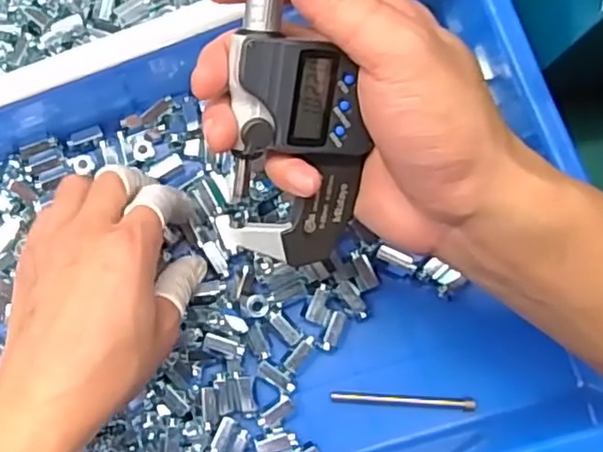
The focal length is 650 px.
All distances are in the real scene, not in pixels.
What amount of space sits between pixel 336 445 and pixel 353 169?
16.1 cm

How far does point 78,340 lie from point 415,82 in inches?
6.41

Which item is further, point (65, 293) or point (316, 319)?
point (316, 319)

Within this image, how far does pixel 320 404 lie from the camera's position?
1.173 ft

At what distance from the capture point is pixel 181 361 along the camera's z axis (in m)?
0.332

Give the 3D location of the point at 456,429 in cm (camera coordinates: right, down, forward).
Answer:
(7.4, 10.4, 35.7)

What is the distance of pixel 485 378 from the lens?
366 millimetres

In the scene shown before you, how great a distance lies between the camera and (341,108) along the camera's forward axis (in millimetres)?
253

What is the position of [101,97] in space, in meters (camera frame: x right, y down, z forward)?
(-0.114, -0.073, 0.355)

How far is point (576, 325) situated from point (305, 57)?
0.455ft

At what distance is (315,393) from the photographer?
1.173 ft

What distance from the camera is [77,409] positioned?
9.95 inches

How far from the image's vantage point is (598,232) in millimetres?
248

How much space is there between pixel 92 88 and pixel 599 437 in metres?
0.293

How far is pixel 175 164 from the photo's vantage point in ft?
1.188

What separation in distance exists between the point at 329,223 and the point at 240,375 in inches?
4.55

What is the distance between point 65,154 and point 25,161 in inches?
0.95

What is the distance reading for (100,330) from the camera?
26.3 centimetres

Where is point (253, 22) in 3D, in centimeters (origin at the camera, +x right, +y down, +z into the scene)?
(-1.9, -7.5, 24.2)
